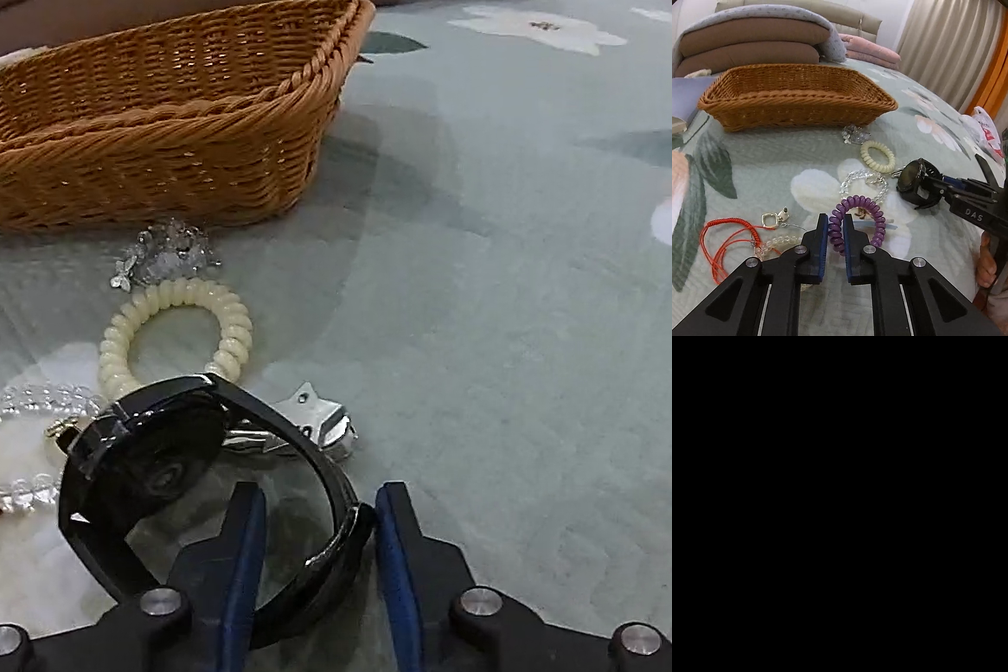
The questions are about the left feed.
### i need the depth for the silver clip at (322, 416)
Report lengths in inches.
5.4

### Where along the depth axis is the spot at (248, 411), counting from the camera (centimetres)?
11.5

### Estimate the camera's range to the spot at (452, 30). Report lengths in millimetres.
457

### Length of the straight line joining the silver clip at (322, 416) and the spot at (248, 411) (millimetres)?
29

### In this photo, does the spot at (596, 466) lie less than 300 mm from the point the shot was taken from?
Yes

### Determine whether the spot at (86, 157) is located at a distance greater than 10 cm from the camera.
Yes

